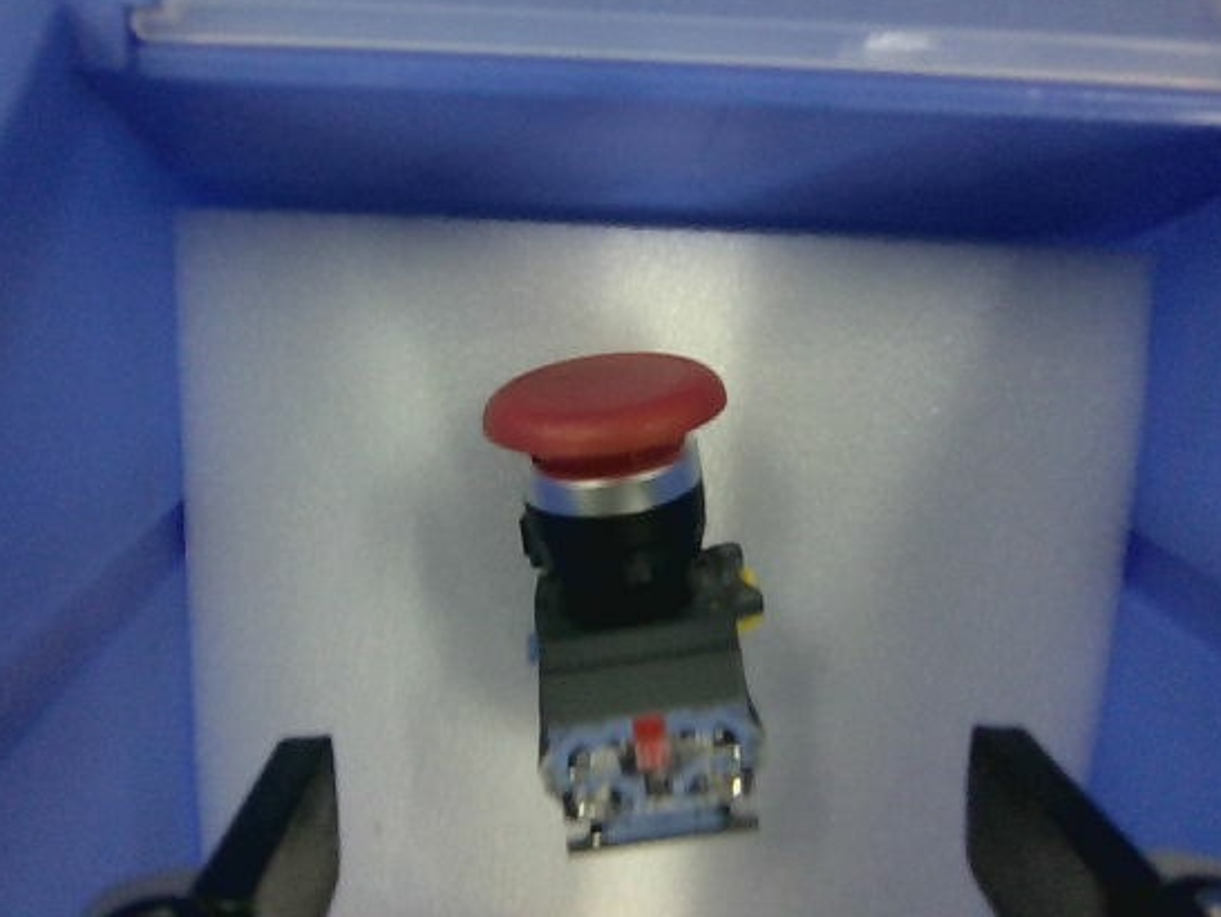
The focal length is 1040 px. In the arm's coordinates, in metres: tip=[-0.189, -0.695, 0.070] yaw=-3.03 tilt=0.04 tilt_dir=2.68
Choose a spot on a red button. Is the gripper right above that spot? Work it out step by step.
Red button: at (602, 414)
Spot straight below the gripper: (640, 723)
Gap right in the image ≈ -0.006 m
Gap up in the image ≈ 0.051 m
Image right, in the arm's axes = (cos(yaw), sin(yaw)) = (cos(-3.03), sin(-3.03)) = (-0.994, -0.111)
Image up, in the arm's axes = (-sin(yaw), cos(yaw)) = (0.111, -0.994)
Move = gap right · image right + gap up · image up = -0.006 · (-0.994, -0.111) + 0.051 · (0.111, -0.994) = (0.012, -0.050) m
Goal = tip + move = (-0.189, -0.695) + (0.012, -0.050) = (-0.177, -0.745) m
Length of the move = √(0.012² + (-0.050)²) = 0.051 m
Lined up (within 0.02 m)? 0.051 ≥ 0.02, so no
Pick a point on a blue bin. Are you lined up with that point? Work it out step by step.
Blue bin: at (21, 725)
Spot straight below the gripper: (640, 723)
Gap right in the image ≈ -0.085 m
Gap up in the image ≈ 0.018 m
Image right, in the arm's axes = (cos(yaw), sin(yaw)) = (cos(-3.03), sin(-3.03)) = (-0.994, -0.111)
Image up, in the arm's axes = (-sin(yaw), cos(yaw)) = (0.111, -0.994)
Move = gap right · image right + gap up · image up = -0.085 · (-0.994, -0.111) + 0.018 · (0.111, -0.994) = (0.086, -0.008) m
Goal = tip + move = (-0.189, -0.695) + (0.086, -0.008) = (-0.103, -0.703) m
Length of the move = √(0.086² + (-0.008)²) = 0.086 m
Lined up (within 0.02 m)? 0.086 ≥ 0.02, so no
